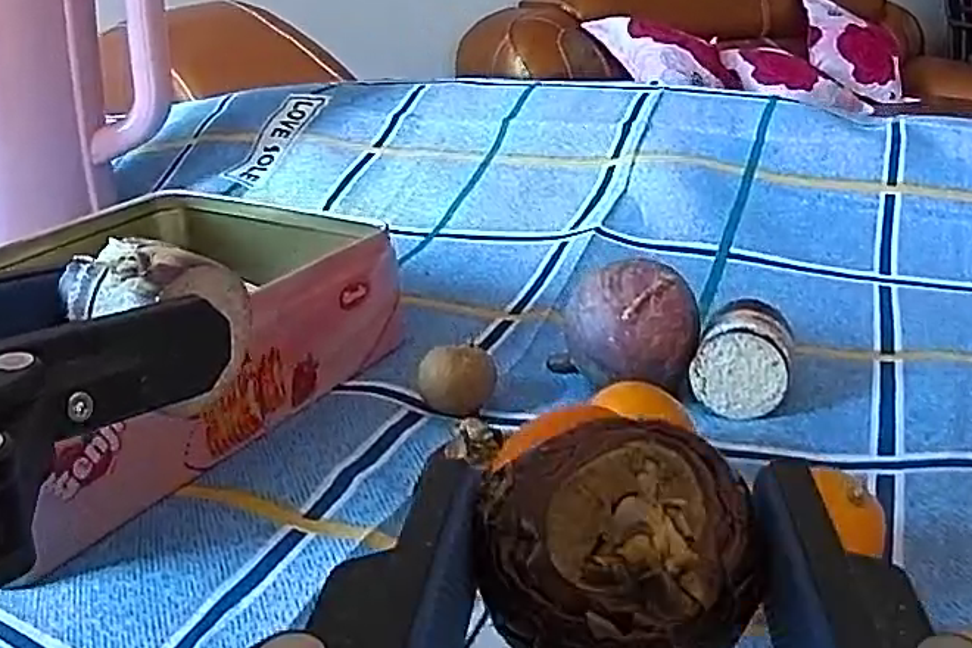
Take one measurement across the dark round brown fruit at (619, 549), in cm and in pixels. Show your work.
Real size ≈ 3.4 cm
Endpoints: (482, 577), (756, 523)
Apparent size = √((756 − 482)² + (577 − 523)²) = 279 px
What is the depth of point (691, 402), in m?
0.309
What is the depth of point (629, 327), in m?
0.294
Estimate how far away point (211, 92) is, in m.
1.250
